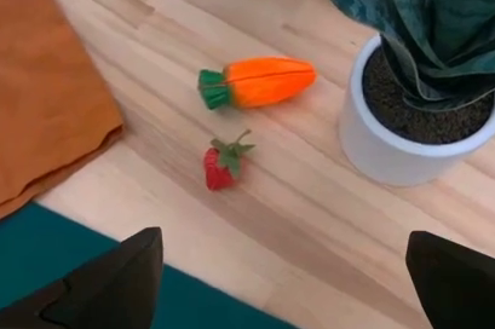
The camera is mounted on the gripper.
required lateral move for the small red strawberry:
left
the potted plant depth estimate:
6.7 inches
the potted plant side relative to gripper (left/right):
right
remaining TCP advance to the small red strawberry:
7.3 inches
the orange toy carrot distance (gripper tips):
8.5 inches
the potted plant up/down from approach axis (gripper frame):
2.4 inches up
